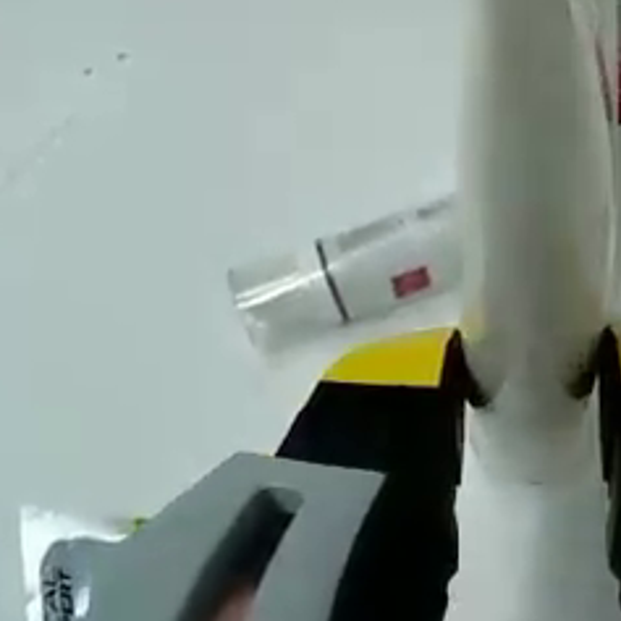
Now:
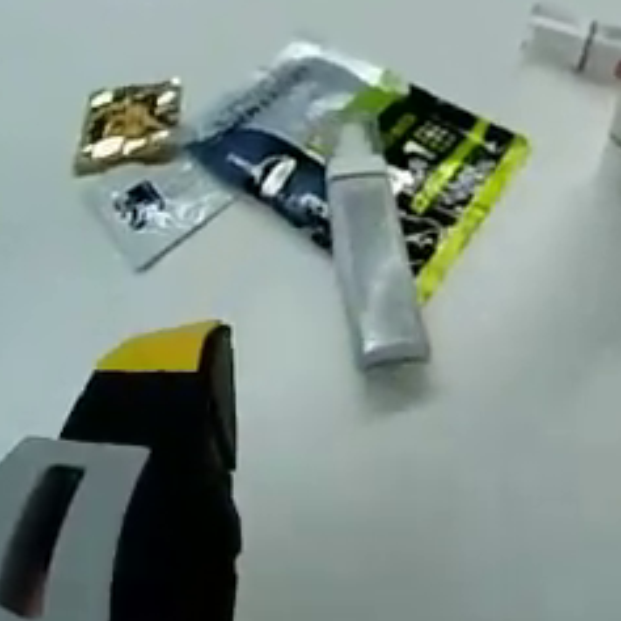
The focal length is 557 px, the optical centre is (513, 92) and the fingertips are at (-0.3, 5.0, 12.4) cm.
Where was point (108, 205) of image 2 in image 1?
out of view
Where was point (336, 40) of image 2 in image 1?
[57, 492]
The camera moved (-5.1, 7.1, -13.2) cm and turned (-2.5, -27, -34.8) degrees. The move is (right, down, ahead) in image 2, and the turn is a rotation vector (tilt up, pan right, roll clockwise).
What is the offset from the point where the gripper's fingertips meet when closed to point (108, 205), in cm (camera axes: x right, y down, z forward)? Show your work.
Match in image 1: out of view, so can't triangulate
Depth by eye ≈ 21.4 cm
Right of the camera ≈ -19.8 cm
Down from the camera ≈ 5.5 cm
From the fingertips = (right, down, depth) - fingertips = (-19.8, 5.5, 21.4) - (-0.3, 5.0, 12.4) = (-19.5, 0.5, 9.0) cm
Would closing now pinch that exact spot? no
